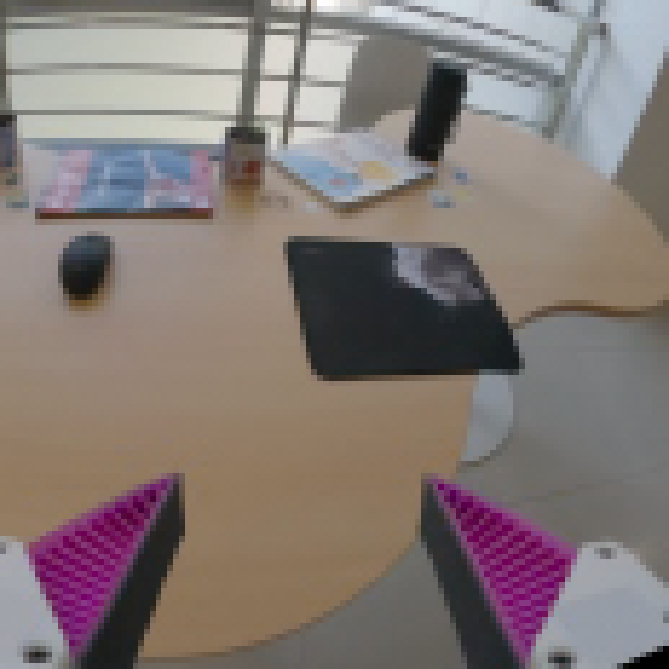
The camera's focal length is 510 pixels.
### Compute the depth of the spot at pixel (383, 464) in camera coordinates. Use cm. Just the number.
49.8

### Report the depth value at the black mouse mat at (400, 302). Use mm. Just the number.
670

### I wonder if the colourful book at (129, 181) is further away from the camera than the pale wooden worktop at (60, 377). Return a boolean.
True

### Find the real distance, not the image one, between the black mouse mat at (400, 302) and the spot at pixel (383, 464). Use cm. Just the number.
24.7

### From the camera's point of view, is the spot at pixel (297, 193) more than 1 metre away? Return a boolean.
False

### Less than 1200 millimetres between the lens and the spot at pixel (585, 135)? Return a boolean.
False

